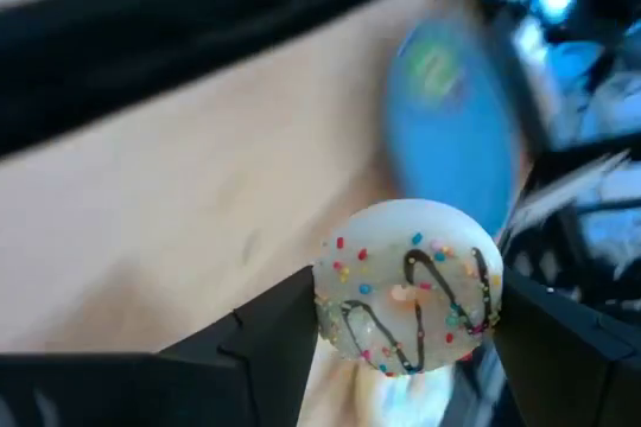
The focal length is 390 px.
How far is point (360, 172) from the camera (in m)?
0.272
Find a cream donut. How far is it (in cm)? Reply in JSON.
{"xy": [408, 266], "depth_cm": 8.7}
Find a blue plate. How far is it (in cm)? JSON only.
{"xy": [451, 125], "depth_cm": 35.8}
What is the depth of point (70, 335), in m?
0.147
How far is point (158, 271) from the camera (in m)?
0.172
